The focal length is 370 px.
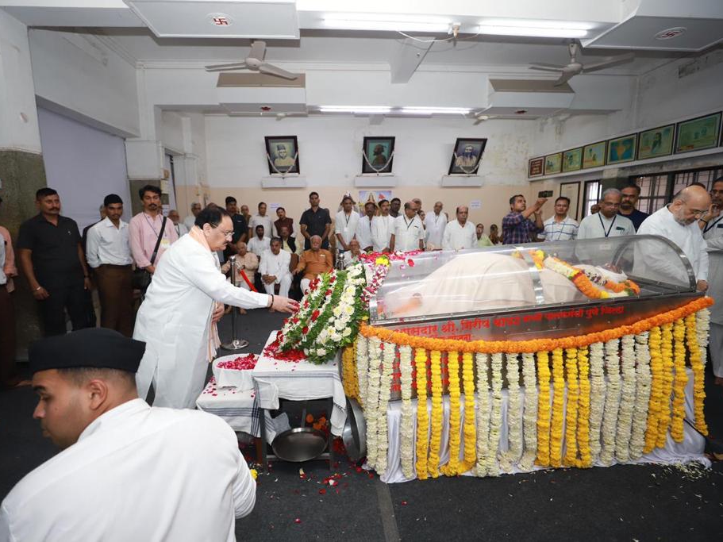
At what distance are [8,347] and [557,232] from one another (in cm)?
662

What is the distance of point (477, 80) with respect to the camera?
7.90 meters

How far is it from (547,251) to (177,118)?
27.5ft

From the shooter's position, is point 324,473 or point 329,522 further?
point 324,473

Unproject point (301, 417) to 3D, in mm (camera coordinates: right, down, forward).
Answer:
(-555, 1335, 3415)

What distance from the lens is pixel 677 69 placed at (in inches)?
275

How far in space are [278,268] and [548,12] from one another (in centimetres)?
542

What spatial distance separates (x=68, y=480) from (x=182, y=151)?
901 centimetres

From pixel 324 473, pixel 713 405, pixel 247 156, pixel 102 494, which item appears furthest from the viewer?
pixel 247 156

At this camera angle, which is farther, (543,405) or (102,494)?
(543,405)

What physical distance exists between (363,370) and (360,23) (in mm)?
4028

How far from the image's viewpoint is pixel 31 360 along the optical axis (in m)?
1.01

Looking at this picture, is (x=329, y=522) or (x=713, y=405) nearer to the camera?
(x=329, y=522)

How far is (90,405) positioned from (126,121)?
7.04 meters

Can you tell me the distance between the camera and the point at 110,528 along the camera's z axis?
2.87ft

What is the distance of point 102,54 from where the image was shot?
19.4ft

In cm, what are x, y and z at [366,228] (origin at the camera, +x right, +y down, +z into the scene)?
(10, -92, 815)

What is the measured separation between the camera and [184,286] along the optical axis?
2.53 m

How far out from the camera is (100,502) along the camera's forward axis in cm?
86

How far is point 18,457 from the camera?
282 cm

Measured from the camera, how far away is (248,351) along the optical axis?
4950mm

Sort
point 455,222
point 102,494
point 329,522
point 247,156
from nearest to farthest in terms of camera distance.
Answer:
point 102,494, point 329,522, point 455,222, point 247,156

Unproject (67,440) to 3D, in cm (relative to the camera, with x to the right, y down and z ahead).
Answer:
(-82, 47, 102)
